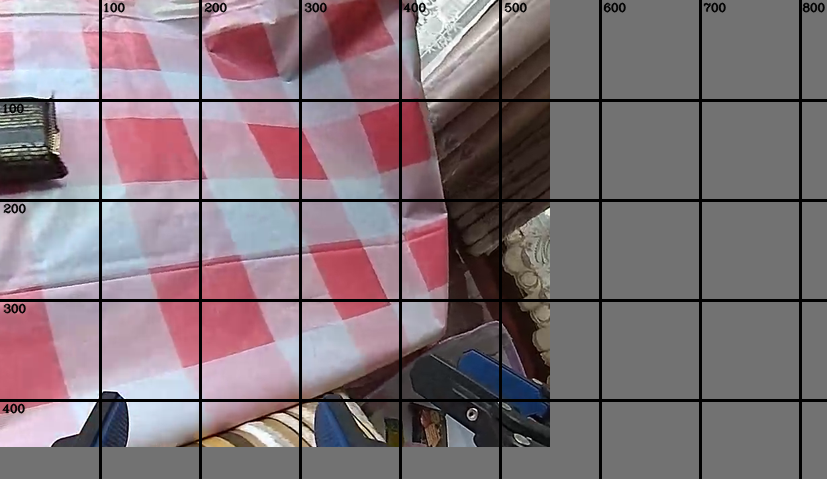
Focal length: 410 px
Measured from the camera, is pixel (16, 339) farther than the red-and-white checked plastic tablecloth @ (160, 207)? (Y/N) N
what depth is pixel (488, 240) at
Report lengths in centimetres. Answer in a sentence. It's 159 cm away.
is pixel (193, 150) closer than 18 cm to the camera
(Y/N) N
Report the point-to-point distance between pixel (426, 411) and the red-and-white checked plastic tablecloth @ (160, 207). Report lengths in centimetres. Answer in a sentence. I'd say 40 cm.
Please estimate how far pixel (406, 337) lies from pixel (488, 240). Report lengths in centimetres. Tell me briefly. About 154 cm.
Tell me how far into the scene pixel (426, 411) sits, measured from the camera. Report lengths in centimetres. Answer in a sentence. I'd estimate 44 cm.
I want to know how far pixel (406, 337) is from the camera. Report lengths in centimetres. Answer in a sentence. It's roughly 28 cm from the lens.
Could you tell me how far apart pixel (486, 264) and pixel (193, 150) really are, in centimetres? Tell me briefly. Straight line: 183 cm.
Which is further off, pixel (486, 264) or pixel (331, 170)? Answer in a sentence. It would be pixel (486, 264).
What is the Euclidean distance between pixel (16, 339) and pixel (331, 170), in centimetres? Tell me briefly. Estimated: 26 cm.
